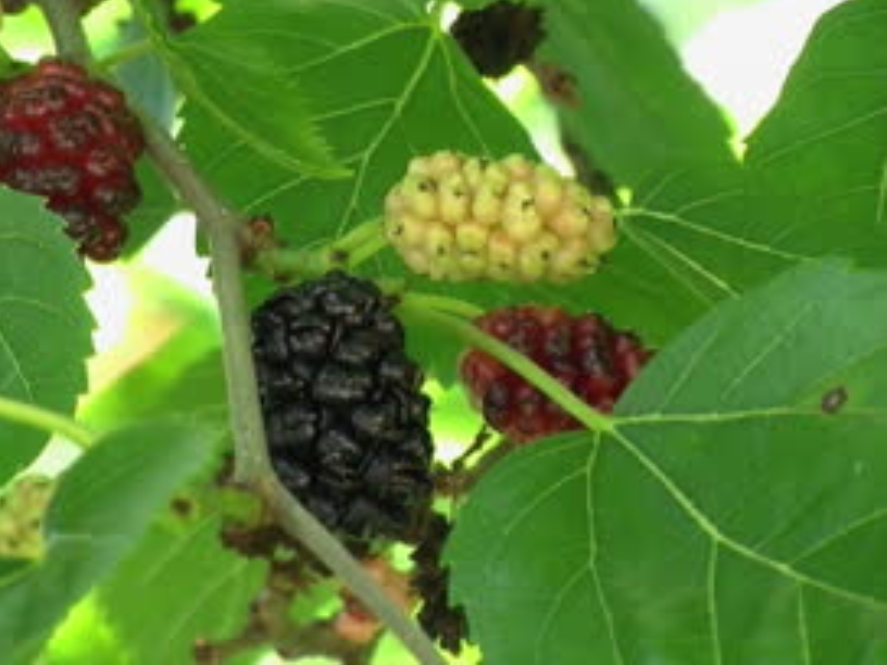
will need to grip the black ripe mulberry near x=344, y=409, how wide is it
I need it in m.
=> 0.014 m
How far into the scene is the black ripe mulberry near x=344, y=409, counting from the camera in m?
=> 0.423 m
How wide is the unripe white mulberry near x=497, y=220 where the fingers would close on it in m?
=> 0.011 m
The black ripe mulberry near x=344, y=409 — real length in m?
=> 0.023 m
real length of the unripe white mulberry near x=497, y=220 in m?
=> 0.021 m
